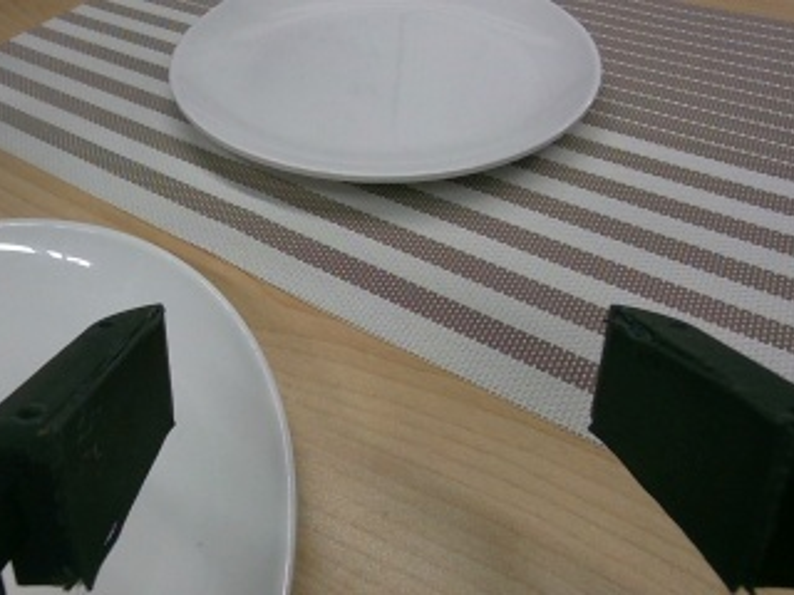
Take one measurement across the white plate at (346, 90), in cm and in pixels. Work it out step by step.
Real size ≈ 18.3 cm
Edge pixels: (174, 90), (596, 90)
Apparent size = 596 − 174 = 422 px
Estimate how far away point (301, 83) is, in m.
0.269
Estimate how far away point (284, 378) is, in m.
0.167
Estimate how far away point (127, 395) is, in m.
0.078
